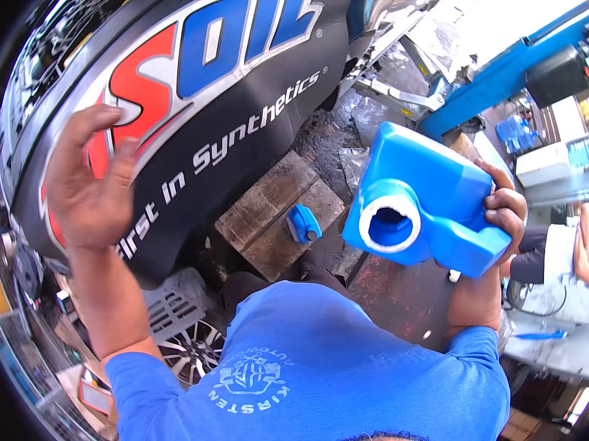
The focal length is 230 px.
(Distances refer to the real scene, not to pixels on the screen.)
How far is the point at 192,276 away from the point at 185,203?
0.90 m

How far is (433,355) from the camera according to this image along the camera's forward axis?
200 mm

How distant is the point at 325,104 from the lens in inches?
39.70

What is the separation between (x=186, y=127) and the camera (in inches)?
10.01

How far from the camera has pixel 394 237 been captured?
134mm

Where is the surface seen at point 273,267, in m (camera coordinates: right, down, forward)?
(-0.100, 0.219, 1.037)

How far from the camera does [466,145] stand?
158.1 cm

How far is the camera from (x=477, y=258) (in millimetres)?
105

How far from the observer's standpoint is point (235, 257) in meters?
1.51

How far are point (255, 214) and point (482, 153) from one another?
7.246 ft

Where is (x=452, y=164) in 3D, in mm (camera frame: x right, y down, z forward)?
(105, -37, 121)

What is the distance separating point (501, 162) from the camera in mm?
1636

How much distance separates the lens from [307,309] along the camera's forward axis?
0.34m

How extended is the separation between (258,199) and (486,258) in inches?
39.45

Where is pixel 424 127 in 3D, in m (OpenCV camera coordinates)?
(0.969, -0.704, 1.402)

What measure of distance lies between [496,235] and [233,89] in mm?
335
